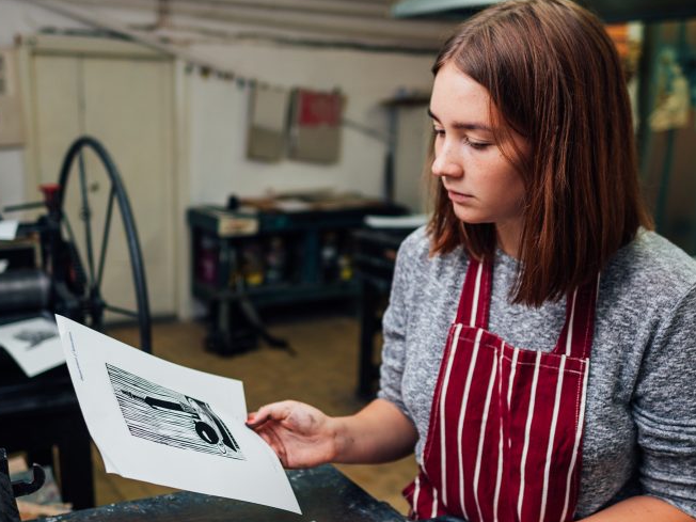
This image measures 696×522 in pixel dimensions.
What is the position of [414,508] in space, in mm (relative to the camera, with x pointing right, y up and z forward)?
(99, -374, 1129)

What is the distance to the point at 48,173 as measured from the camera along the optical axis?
14.7 feet

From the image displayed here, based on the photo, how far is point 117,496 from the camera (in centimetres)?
272

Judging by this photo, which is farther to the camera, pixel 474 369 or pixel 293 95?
pixel 293 95

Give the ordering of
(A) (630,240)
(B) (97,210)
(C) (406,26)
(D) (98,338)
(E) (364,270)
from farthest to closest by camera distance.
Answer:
(C) (406,26) > (B) (97,210) > (E) (364,270) > (A) (630,240) > (D) (98,338)

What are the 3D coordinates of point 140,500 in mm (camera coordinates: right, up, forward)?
(-260, -300, 899)

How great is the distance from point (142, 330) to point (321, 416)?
1138mm

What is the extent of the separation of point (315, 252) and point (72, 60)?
2005mm

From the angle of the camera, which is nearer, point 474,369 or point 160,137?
point 474,369

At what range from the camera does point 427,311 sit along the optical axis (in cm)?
113

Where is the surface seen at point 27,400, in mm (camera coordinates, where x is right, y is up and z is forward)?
(-698, -303, 1546)

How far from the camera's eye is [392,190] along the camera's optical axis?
6.09 m

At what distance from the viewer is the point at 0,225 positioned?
219 cm

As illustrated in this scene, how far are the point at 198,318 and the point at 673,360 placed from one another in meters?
4.63

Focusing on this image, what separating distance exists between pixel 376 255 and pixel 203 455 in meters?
2.97

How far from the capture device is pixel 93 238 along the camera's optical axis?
5.22m

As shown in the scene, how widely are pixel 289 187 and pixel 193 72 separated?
1106 mm

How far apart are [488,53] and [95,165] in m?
4.22

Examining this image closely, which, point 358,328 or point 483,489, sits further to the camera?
point 358,328

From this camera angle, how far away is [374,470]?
3.12 metres

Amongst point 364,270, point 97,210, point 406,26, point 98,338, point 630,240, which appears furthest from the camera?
point 406,26

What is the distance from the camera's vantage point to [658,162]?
14.8 ft

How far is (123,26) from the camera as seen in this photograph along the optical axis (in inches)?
182
